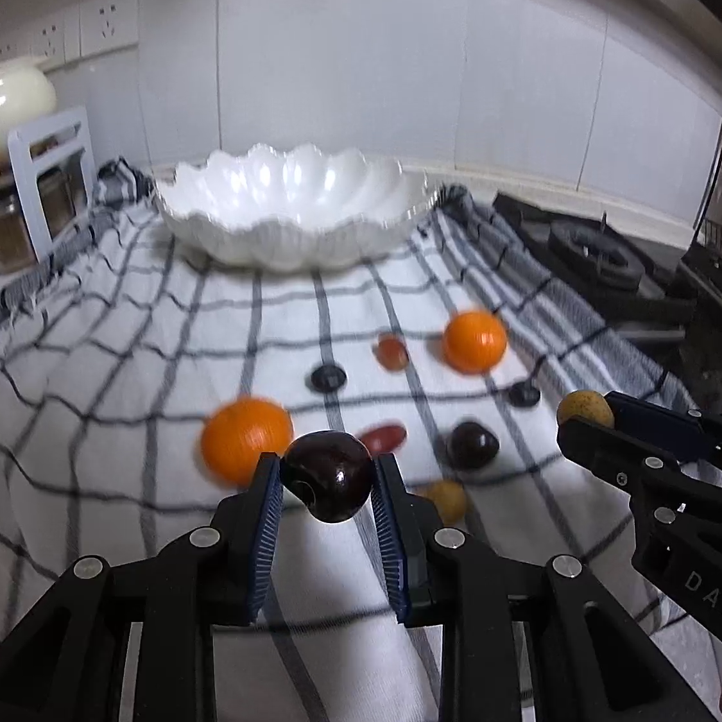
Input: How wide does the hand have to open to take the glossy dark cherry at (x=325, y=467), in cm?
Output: around 2.8 cm
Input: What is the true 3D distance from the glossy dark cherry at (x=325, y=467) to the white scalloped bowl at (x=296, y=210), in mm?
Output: around 400 mm
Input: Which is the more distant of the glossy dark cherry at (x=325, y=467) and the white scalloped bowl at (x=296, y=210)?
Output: the white scalloped bowl
